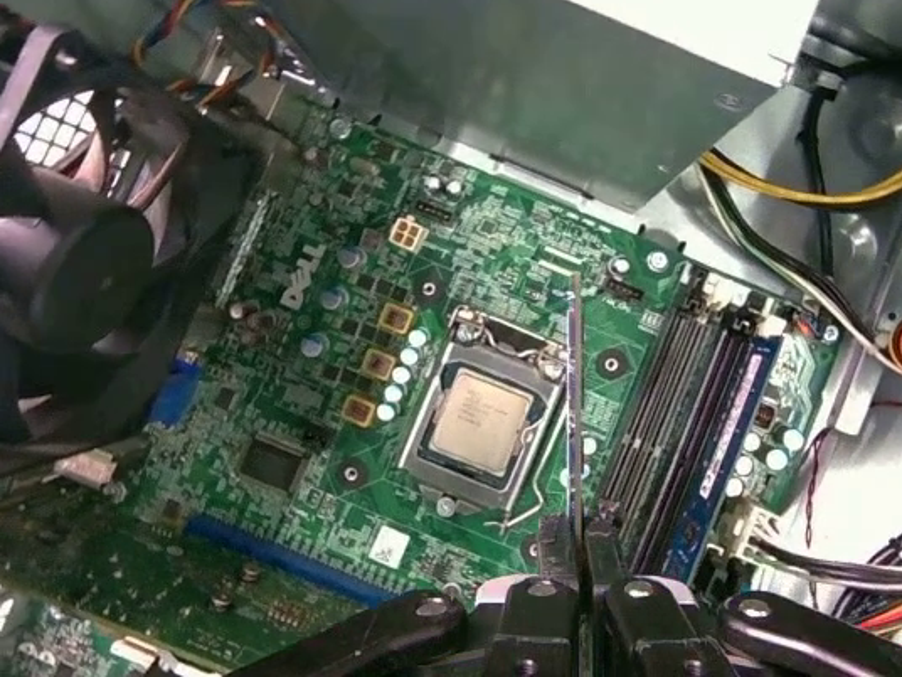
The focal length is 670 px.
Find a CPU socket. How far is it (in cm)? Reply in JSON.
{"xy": [492, 399], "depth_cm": 24.7}
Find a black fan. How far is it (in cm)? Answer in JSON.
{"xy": [110, 251], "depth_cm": 15.2}
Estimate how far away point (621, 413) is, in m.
0.254
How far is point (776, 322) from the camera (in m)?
0.236
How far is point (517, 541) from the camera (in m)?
0.250
